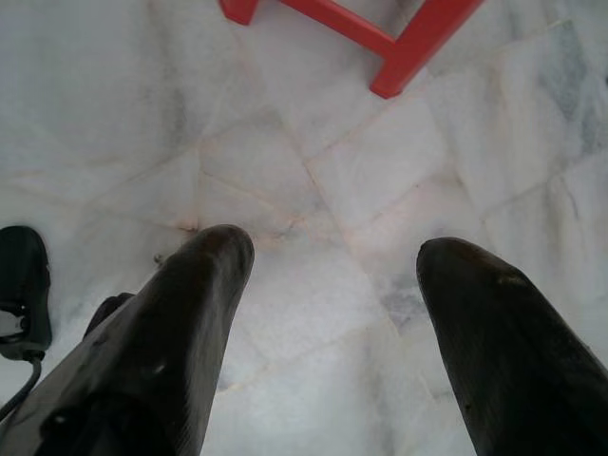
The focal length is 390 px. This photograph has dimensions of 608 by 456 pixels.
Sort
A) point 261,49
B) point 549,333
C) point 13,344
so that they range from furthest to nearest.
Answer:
1. point 261,49
2. point 13,344
3. point 549,333

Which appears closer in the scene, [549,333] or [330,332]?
[549,333]

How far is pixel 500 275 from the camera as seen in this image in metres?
0.073

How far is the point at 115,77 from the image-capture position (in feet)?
1.964

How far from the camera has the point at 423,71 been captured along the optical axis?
2.293 feet

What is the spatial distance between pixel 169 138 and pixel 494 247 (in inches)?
24.93

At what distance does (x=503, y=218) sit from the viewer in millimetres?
753

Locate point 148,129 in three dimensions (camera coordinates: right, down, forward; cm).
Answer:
(-24.6, -15.2, 61.0)

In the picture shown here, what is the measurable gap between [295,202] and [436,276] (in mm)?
568

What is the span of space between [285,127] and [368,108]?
0.154 metres

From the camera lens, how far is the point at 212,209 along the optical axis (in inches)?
24.83

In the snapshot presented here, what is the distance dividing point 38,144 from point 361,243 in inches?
21.28

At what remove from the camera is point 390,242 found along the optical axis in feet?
2.282

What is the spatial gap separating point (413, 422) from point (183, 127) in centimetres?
66.9

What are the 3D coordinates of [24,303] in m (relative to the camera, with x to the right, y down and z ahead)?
(-0.401, 0.113, 0.550)

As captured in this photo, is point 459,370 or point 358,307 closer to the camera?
point 459,370

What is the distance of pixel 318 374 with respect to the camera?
2.214 feet

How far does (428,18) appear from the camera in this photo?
1.545ft

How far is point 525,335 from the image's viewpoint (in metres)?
0.062

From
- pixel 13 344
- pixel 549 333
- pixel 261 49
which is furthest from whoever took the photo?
pixel 261 49

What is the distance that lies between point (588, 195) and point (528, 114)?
224 mm

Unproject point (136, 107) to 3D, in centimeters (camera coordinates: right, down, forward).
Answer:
(-26.4, -18.6, 60.5)

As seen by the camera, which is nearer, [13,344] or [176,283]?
[176,283]
